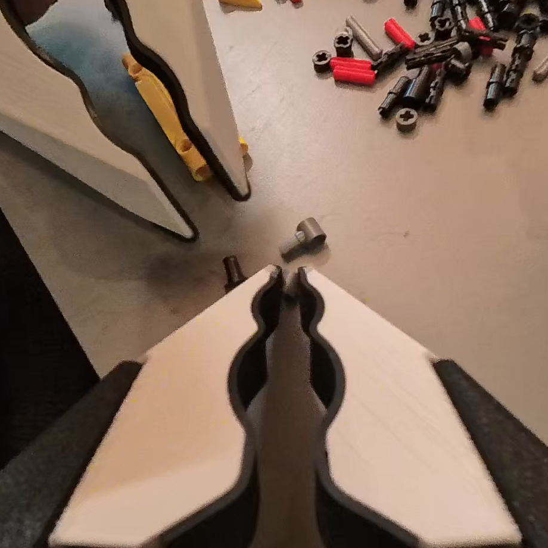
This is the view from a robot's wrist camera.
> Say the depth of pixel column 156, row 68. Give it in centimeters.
14.2 centimeters
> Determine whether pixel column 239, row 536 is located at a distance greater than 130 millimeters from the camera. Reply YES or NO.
NO
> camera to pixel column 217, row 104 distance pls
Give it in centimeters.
14.5 centimeters
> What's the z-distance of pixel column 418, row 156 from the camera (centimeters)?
17.2 centimeters
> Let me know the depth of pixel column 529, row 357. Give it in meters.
0.135 meters
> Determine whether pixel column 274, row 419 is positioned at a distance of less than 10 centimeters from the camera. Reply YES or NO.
NO
